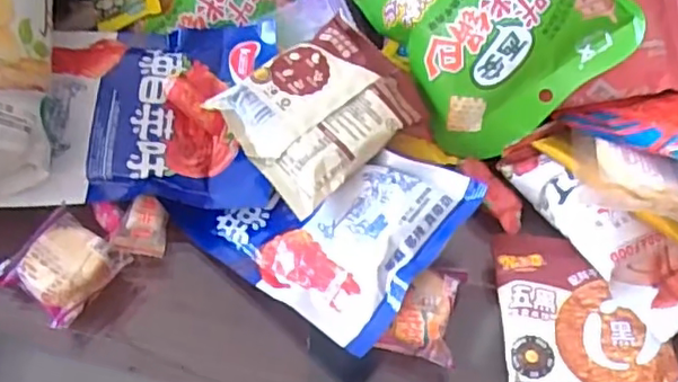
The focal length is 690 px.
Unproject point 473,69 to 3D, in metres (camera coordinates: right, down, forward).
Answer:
(0.076, -0.069, 0.390)

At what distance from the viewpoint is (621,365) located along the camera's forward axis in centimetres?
33.5

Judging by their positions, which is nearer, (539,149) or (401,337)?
(401,337)

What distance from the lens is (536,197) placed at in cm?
39.1

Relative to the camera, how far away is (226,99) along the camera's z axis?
37.7cm

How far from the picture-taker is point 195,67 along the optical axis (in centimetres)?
40.6

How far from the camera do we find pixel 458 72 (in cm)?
39.4

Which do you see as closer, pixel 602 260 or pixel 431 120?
pixel 602 260

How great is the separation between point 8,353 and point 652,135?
71.8 centimetres

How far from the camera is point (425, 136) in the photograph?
0.419 meters

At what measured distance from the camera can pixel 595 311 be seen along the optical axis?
13.80 inches

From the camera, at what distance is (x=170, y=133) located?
0.391m

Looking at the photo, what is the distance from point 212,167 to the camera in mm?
393

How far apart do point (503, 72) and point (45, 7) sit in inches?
10.18

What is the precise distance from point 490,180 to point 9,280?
0.890 ft

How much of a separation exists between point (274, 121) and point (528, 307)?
0.166 metres

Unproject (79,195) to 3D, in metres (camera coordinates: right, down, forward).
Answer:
(-0.145, 0.003, 0.383)

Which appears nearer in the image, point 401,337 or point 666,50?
point 401,337

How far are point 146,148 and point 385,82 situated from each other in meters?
0.140

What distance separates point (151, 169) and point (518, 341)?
0.711 feet

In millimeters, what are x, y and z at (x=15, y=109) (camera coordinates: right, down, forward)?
(-162, -41, 341)
